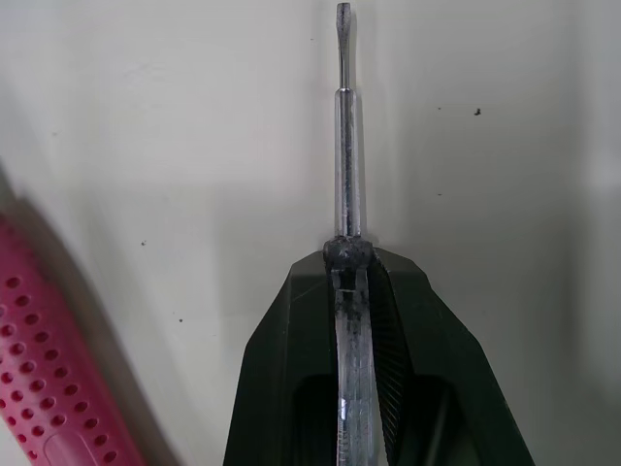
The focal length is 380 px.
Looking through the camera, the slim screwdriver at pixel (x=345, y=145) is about 9.7 cm away.
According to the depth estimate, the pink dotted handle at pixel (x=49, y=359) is 9.1 cm from the camera.
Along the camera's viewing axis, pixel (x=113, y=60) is 9.7 cm out.
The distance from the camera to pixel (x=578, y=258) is 10.2 cm.
